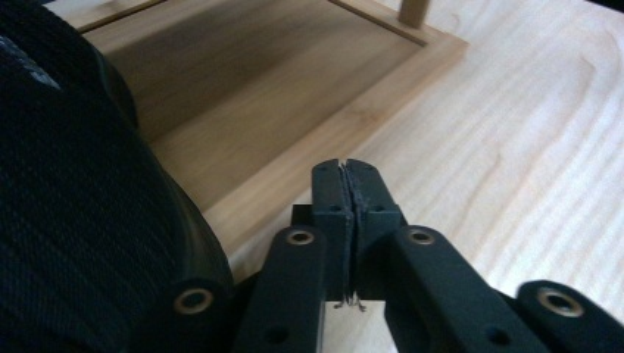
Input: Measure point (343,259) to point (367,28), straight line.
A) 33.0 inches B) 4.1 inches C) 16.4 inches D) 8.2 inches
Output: D
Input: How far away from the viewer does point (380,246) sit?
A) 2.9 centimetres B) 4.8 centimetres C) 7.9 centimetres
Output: C
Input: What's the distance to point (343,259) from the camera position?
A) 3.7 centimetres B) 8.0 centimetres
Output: B
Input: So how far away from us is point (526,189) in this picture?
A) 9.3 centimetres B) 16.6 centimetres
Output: B
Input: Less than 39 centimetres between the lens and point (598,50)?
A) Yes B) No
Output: A
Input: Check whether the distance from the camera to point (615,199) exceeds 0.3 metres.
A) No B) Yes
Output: A
